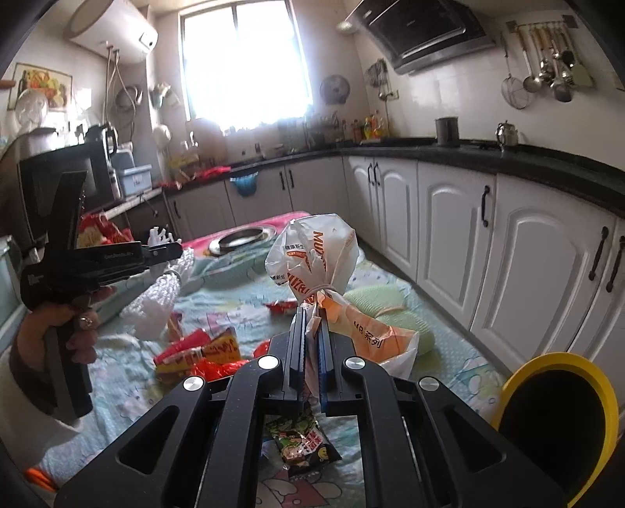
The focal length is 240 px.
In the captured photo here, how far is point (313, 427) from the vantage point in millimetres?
178

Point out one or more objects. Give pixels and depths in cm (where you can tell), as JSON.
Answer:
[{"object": "green snack packet", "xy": [305, 445], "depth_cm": 16.1}, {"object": "white-and-orange plastic bag", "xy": [312, 254], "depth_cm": 14.5}, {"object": "yellow-rimmed bin", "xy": [555, 425]}]

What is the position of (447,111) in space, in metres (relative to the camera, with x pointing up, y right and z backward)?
(0.898, 0.852, -1.109)

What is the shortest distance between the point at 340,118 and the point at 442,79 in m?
1.086

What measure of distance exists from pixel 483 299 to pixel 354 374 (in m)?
0.840

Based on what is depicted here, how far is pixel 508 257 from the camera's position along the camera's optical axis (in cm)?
52.8

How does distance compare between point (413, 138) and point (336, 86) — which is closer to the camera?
point (413, 138)

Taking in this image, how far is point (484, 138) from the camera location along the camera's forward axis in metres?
0.931

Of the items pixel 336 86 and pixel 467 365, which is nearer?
pixel 467 365

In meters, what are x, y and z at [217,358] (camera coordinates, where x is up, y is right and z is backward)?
(-0.123, -0.112, -0.255)

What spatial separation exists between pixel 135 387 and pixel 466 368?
42.9cm

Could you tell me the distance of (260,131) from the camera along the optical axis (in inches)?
74.30

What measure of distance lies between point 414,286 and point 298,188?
99.2cm

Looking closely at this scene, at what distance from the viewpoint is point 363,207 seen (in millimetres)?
1527

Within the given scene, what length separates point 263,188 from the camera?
5.098ft

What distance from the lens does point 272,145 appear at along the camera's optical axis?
194.3cm

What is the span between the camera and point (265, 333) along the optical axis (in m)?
0.324

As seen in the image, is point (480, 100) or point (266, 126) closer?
point (480, 100)
